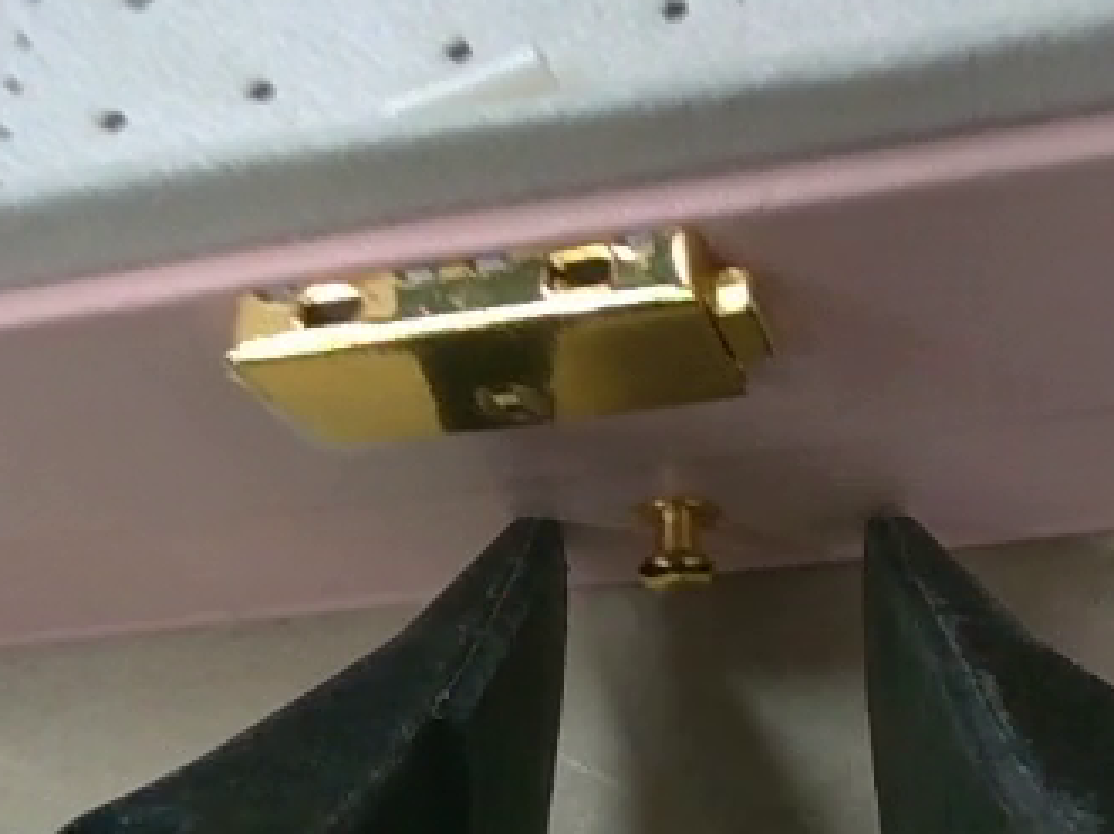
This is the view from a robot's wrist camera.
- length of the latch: 0.037 m
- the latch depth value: 0.096 m
